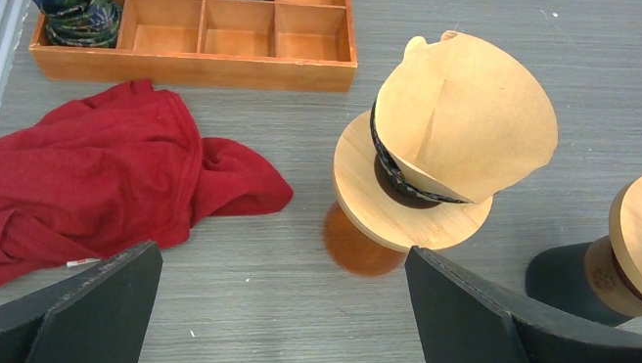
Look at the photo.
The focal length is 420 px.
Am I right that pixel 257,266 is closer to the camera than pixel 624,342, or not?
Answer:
Nope
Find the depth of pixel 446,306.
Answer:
About 11.4 cm
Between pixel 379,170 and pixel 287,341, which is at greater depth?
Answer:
Pixel 287,341
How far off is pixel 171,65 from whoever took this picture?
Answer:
About 45.0 cm
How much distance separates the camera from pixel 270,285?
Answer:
About 39.9 cm
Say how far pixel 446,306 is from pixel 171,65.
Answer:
About 42.0 cm
